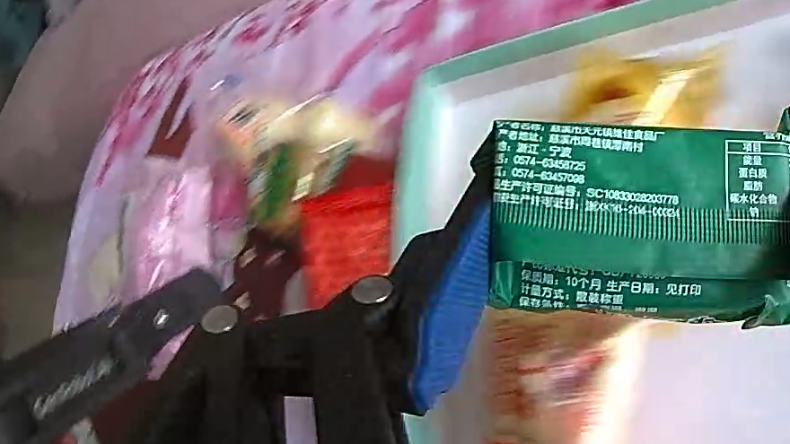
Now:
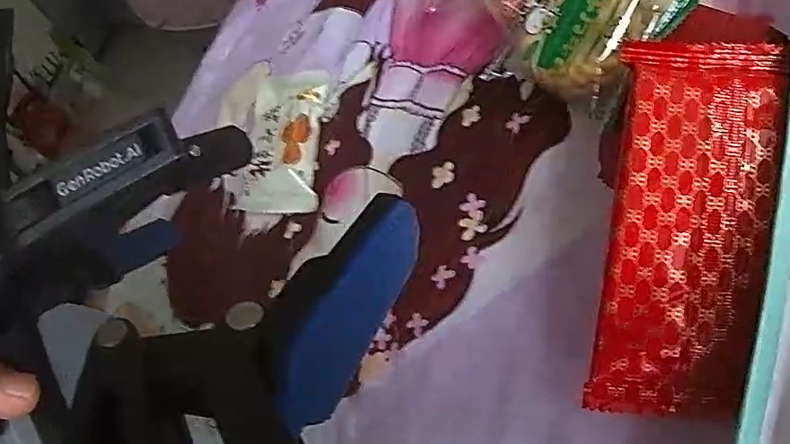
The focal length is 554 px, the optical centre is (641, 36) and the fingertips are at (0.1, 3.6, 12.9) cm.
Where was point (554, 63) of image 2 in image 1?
[271, 217]
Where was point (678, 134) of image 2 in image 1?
[336, 261]
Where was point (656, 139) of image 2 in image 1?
[325, 268]
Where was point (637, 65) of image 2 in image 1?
[308, 215]
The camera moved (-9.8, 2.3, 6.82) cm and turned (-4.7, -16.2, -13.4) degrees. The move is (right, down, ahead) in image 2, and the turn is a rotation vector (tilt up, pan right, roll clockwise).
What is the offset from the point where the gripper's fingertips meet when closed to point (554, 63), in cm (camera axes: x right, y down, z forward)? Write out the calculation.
Same point in image 1: (271, 217)
Lens distortion: too large to triangulate
Depth: about 20.6 cm
Right of the camera = (x - centre x) * depth / focal length = (554 - 641) * 20.6 / 554 = -3.2 cm
Down from the camera = (y - centre y) * depth / focal length = (63 - 36) * 20.6 / 554 = 1.0 cm
From the fingertips = (right, down, depth) - fingertips = (-3.2, 1.0, 20.6) - (0.1, 3.6, 12.9) = (-3.3, -2.6, 7.7) cm
Is that point where the fingertips would close? no
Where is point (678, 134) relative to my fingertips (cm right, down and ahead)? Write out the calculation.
Same point in image 1: (336, 261)
Lens distortion: too large to triangulate
Depth: about 16.4 cm
Right of the camera = (x - centre x) * depth / focal length = (678 - 641) * 16.4 / 554 = 1.1 cm
Down from the camera = (y - centre y) * depth / focal length = (134 - 36) * 16.4 / 554 = 2.9 cm
From the fingertips = (right, down, depth) - fingertips = (1.1, 2.9, 16.4) - (0.1, 3.6, 12.9) = (1.0, -0.7, 3.5) cm
Is that point where the fingertips would close? no
